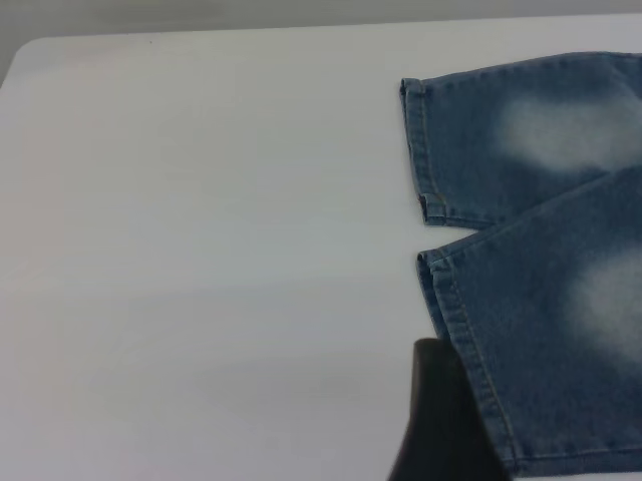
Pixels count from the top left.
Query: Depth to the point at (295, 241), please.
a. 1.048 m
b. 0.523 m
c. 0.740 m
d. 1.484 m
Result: b
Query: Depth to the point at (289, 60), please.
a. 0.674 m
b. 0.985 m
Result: a
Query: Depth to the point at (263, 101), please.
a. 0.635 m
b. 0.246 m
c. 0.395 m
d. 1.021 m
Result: a
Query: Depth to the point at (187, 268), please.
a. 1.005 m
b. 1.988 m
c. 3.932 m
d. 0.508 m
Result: d
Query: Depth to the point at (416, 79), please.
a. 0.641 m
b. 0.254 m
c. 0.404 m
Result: a
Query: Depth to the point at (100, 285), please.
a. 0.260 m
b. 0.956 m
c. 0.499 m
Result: c
